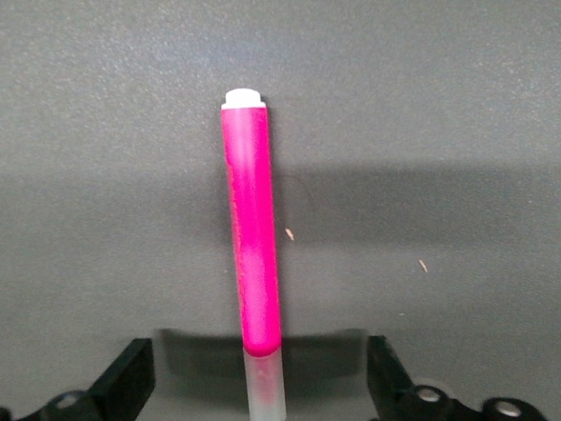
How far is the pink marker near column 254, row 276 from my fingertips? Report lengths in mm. 49 millimeters.
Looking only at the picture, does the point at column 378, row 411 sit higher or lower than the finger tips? Lower.
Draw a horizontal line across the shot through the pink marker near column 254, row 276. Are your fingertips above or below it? Below.
